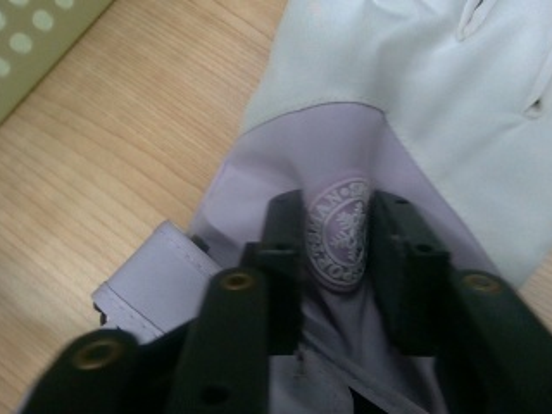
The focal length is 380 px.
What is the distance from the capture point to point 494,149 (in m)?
0.131

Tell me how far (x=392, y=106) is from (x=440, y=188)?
0.034 metres

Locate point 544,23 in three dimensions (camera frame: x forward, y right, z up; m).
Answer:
(0.130, 0.098, 0.067)

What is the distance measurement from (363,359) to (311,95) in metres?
0.078

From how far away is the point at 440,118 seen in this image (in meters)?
0.133

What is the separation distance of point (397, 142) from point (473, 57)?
0.042 m

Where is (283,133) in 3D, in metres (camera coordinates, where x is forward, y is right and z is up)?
(0.114, 0.003, 0.022)

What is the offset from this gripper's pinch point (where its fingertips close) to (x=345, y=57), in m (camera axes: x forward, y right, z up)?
(0.007, 0.006, 0.054)

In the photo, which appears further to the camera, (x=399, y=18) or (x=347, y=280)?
(x=399, y=18)

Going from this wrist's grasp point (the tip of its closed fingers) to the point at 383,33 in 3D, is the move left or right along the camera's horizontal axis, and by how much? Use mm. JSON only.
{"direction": "right", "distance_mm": 20}

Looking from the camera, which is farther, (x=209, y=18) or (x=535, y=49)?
(x=209, y=18)

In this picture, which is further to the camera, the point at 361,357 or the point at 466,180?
the point at 466,180

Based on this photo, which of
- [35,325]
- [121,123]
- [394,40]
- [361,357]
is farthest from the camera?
[121,123]

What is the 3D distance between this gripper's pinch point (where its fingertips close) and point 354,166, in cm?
2.0

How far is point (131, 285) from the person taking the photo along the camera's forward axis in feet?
0.317

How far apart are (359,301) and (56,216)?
15.0 cm

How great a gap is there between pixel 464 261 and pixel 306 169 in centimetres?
6.3

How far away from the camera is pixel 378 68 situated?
124 mm

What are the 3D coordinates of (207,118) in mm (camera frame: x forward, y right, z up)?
(185, -33, 43)

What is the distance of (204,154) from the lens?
0.180 m

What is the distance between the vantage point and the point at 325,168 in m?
0.111

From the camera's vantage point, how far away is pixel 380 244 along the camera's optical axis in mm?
93

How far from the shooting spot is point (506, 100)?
13.1 cm

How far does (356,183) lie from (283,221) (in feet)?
0.104

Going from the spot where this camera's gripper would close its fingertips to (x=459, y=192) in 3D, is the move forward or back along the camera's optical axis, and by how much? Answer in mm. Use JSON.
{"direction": "forward", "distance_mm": 18}

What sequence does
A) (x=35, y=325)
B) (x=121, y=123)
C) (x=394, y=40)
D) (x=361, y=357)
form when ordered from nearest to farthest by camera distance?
(x=361, y=357)
(x=394, y=40)
(x=35, y=325)
(x=121, y=123)

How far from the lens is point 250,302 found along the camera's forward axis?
6.5cm
